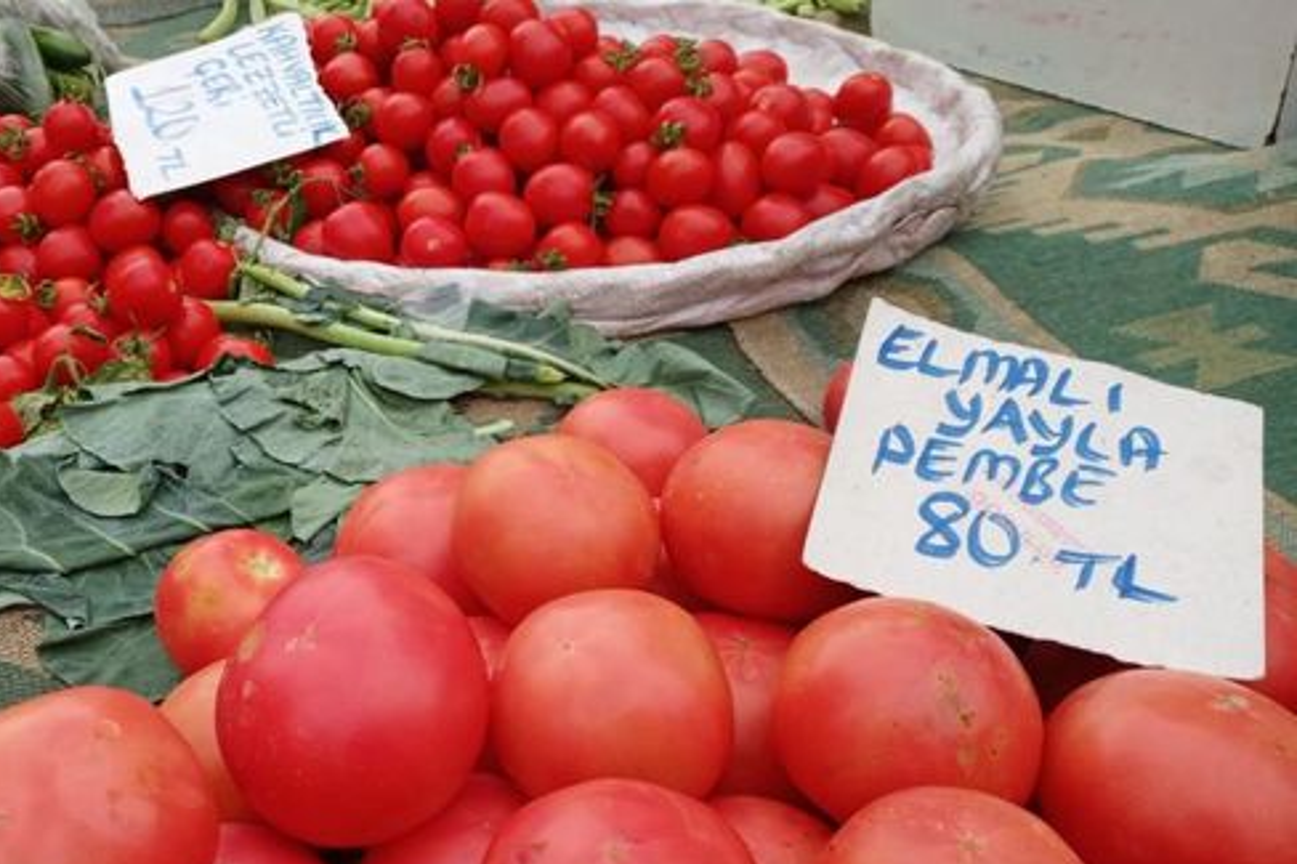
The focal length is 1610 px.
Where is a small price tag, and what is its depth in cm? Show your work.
Position in the image: (1045, 498)
Opposite edges: (838, 424), (1258, 572)
Span in the image = √((1258 - 838)² + (572 - 424)²) = 445 px
Physical span ≈ 14.0 cm
Depth = focal length × physical span / span in the image = 1610 × 14.0 / 445 = 50.7 cm
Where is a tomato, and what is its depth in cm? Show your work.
Position in the image: (354, 703)
Opposite edges: (301, 838), (407, 567)
Span in the image = √((407 - 301)² + (838 - 567)²) = 291 px
Physical span ≈ 7.8 cm
Depth = focal length × physical span / span in the image = 1610 × 7.8 / 291 = 43.2 cm
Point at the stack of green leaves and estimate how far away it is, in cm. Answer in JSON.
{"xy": [184, 487], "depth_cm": 76.9}
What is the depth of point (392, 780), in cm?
42.6
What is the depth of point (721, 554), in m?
0.498
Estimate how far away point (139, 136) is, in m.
1.061
